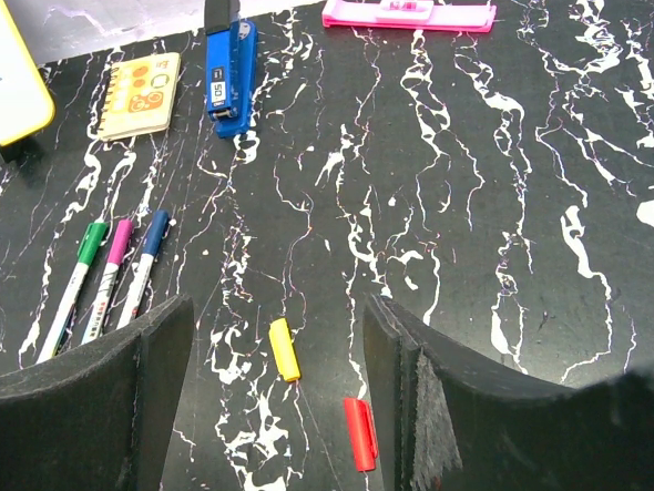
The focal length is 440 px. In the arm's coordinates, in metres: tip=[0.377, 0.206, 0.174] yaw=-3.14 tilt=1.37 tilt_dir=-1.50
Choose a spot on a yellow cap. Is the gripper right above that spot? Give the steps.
Yellow cap: at (279, 333)
Where the gripper would land: (357, 386)
Gap right in the image ≈ -0.049 m
Gap up in the image ≈ 0.037 m
Image right, in the arm's axes = (cos(yaw), sin(yaw)) = (cos(-3.14), sin(-3.14)) = (-1.000, -0.002)
Image up, in the arm's axes = (-sin(yaw), cos(yaw)) = (0.002, -1.000)
Move = gap right · image right + gap up · image up = -0.049 · (-1.000, -0.002) + 0.037 · (0.002, -1.000) = (0.049, -0.037) m
Goal = tip + move = (0.377, 0.206) + (0.049, -0.037) = (0.426, 0.169) m
Distance to move = √(0.049² + (-0.037)²) = 0.061 m
Lined up (within 0.02 m)? 0.061 ≥ 0.02, so no
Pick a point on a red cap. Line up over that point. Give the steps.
Red cap: at (360, 423)
Where the gripper would land: (357, 386)
Gap right in the image ≈ 0.002 m
Gap up in the image ≈ -0.024 m
Image right, in the arm's axes = (cos(yaw), sin(yaw)) = (cos(-3.14), sin(-3.14)) = (-1.000, -0.002)
Image up, in the arm's axes = (-sin(yaw), cos(yaw)) = (0.002, -1.000)
Move = gap right · image right + gap up · image up = 0.002 · (-1.000, -0.002) + (-0.024) · (0.002, -1.000) = (-0.002, 0.024) m
Goal = tip + move = (0.377, 0.206) + (-0.002, 0.024) = (0.375, 0.230) m
Distance to move = √((-0.002)² + 0.024²) = 0.024 m
Lined up before moving (within 0.02 m)? 0.024 ≥ 0.02, so no
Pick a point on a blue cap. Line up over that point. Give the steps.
Blue cap: at (161, 216)
Where the gripper would land: (357, 386)
Gap right in the image ≈ -0.157 m
Gap up in the image ≈ 0.149 m
Image right, in the arm's axes = (cos(yaw), sin(yaw)) = (cos(-3.14), sin(-3.14)) = (-1.000, -0.002)
Image up, in the arm's axes = (-sin(yaw), cos(yaw)) = (0.002, -1.000)
Move = gap right · image right + gap up · image up = -0.157 · (-1.000, -0.002) + 0.149 · (0.002, -1.000) = (0.157, -0.149) m
Goal = tip + move = (0.377, 0.206) + (0.157, -0.149) = (0.534, 0.057) m
Distance to move = √(0.157² + (-0.149)²) = 0.216 m
Lined up before moving (within 0.02 m)? 0.216 ≥ 0.02, so no
